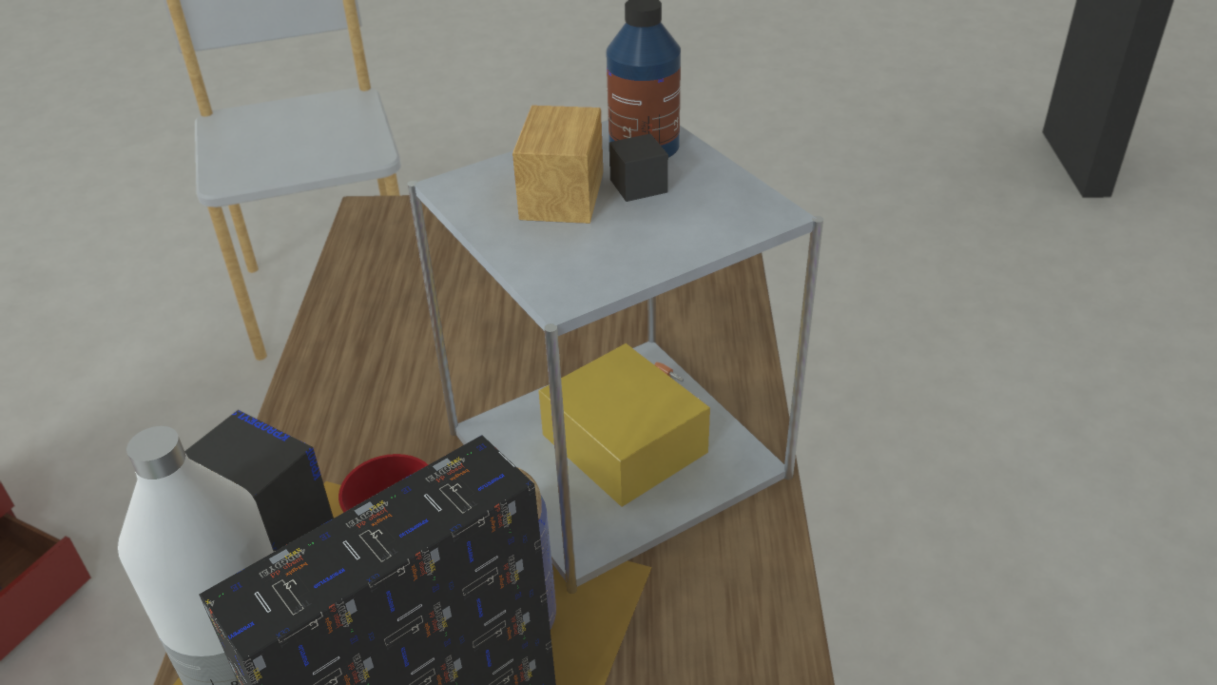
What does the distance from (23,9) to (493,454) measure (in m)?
4.523

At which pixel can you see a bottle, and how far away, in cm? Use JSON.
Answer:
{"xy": [185, 548], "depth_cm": 65.5}

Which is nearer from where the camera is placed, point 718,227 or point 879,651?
point 718,227

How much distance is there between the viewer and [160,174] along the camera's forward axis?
324.8 centimetres

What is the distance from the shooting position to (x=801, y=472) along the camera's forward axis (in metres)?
2.220

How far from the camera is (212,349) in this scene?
2588 millimetres

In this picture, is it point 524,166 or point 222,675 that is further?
point 524,166

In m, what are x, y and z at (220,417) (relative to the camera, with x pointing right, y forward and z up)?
(-0.879, 2.401, -0.169)

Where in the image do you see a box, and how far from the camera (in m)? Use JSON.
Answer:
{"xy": [627, 423], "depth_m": 0.986}

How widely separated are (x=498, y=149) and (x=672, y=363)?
2287mm

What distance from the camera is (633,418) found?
992mm

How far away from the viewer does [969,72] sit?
362.3 cm

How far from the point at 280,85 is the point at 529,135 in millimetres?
3156

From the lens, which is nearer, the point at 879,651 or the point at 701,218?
the point at 701,218

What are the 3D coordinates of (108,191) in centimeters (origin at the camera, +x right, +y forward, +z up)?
(-149.7, 317.8, 45.1)

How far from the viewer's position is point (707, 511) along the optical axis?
3.223 ft

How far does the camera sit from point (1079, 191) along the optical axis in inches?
118.59

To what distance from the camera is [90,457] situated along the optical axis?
231.5 centimetres

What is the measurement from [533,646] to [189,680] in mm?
238
